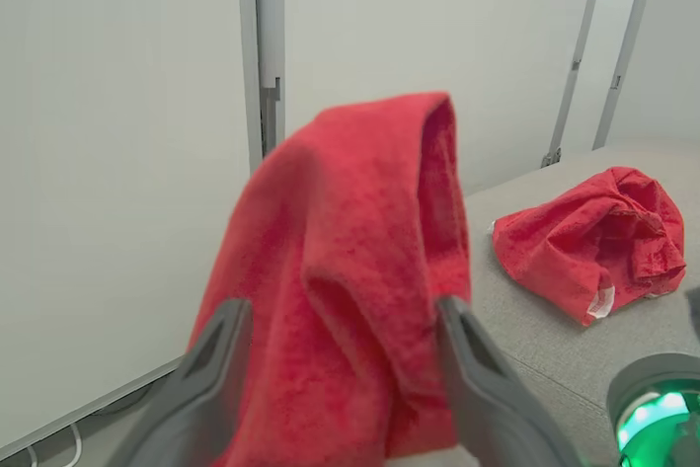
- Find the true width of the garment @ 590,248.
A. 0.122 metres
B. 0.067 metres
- A.
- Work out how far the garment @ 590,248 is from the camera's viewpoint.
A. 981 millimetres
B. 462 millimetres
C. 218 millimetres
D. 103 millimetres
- B.
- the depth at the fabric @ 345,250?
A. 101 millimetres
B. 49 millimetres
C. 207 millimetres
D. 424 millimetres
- A.
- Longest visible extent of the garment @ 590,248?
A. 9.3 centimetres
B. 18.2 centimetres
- B.
